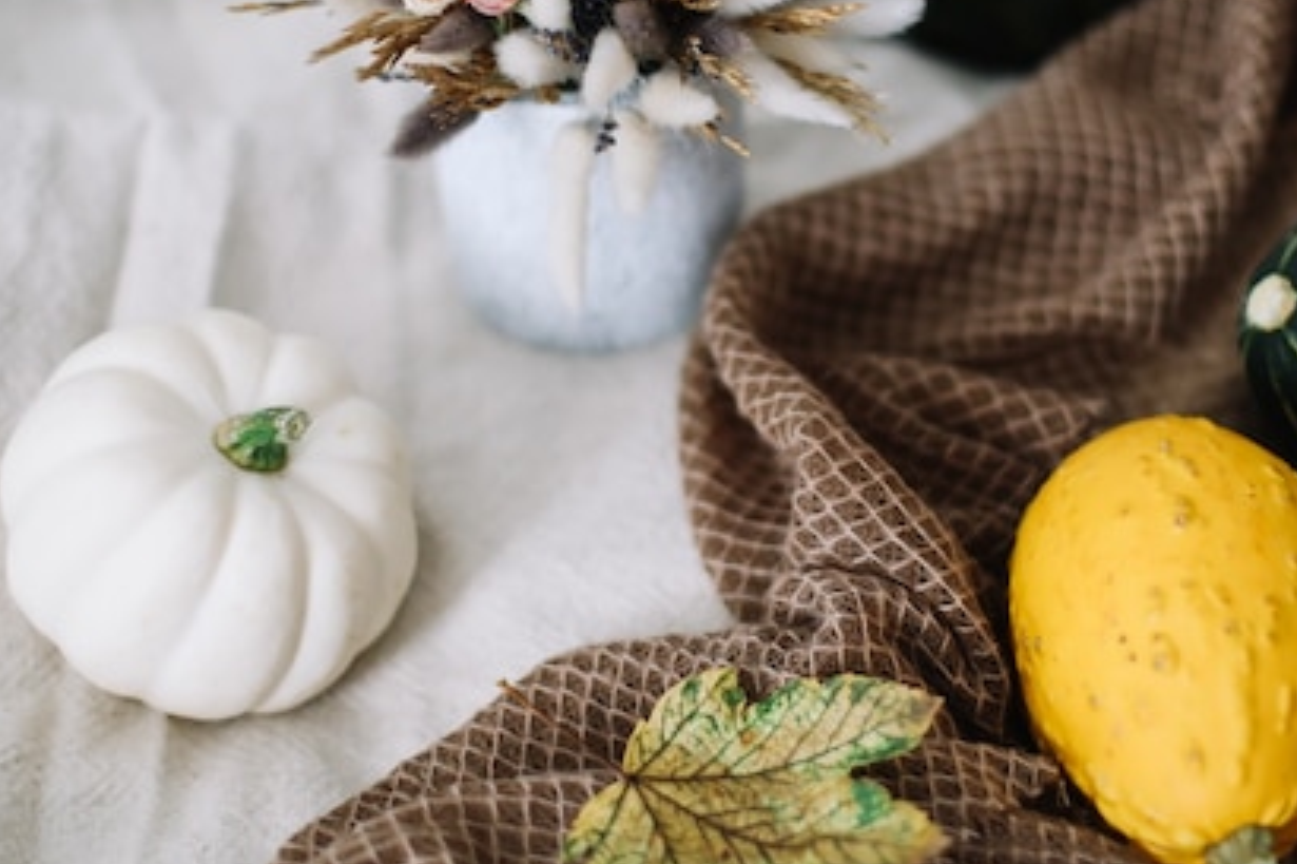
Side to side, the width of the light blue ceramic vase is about 3.1 inches.
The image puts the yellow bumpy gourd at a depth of 23.4 inches.
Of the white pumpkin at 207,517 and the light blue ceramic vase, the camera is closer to the white pumpkin.
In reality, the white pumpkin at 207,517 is 4.1 inches wide.
